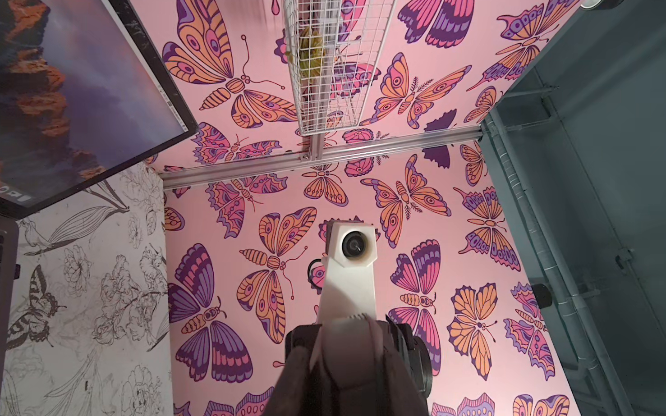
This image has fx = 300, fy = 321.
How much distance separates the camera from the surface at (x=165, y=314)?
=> The depth is 26.5 in.
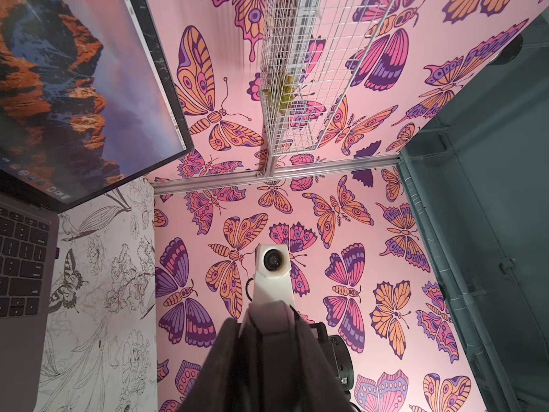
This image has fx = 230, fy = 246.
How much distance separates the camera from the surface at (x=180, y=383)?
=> The depth is 25.1 in.
